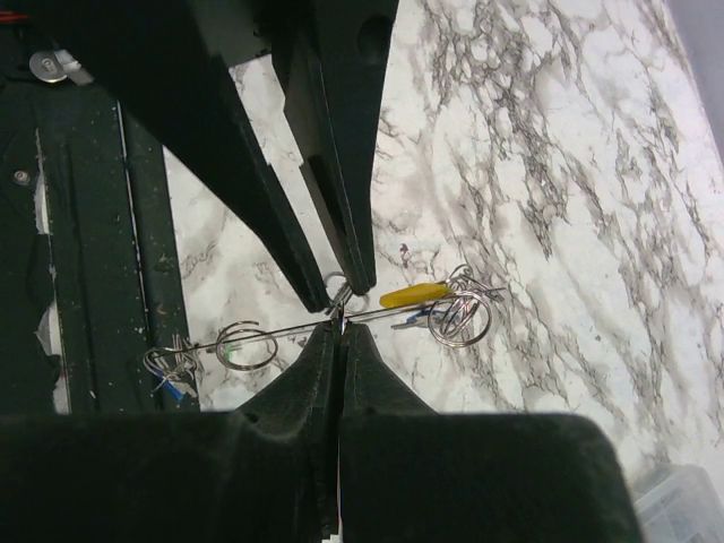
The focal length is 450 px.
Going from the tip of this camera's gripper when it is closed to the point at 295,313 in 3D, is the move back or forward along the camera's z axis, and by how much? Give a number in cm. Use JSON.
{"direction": "forward", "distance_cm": 25.0}

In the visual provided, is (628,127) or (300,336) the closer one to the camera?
(300,336)

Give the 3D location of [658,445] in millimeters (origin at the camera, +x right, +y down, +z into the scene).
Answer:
(325, 189, 485)

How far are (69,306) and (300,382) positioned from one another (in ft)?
1.12

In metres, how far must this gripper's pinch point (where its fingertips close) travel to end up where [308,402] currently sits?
0.07

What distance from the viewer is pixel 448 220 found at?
46.3cm

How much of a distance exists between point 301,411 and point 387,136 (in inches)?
16.63

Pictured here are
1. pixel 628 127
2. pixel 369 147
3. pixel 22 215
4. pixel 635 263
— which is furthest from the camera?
pixel 628 127

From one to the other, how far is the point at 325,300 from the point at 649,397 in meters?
0.51

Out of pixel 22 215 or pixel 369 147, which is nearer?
pixel 369 147

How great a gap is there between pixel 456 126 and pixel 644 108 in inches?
11.55

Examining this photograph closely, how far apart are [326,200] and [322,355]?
4.2cm

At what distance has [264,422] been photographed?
6.9cm

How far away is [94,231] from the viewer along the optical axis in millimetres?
367

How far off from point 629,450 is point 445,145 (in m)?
0.39

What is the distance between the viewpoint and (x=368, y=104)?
0.10 m

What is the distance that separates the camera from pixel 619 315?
50.4 cm

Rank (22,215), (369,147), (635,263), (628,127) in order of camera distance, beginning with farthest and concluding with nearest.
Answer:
(628,127) > (635,263) > (22,215) > (369,147)

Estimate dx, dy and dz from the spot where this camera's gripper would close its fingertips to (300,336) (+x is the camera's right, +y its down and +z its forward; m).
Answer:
(-0.052, 0.036, 0.247)

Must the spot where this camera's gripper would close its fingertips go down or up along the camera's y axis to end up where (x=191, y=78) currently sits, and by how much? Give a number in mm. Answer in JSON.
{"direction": "up", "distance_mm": 53}

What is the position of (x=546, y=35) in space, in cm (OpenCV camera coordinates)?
(23.1, -30.4, 55.8)

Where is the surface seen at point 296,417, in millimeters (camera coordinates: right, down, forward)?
(-11, 23, 71)

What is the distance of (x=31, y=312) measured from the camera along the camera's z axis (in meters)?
0.34

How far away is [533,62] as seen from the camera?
0.54 m

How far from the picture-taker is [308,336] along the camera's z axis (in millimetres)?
398

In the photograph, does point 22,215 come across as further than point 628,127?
No

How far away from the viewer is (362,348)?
113 millimetres
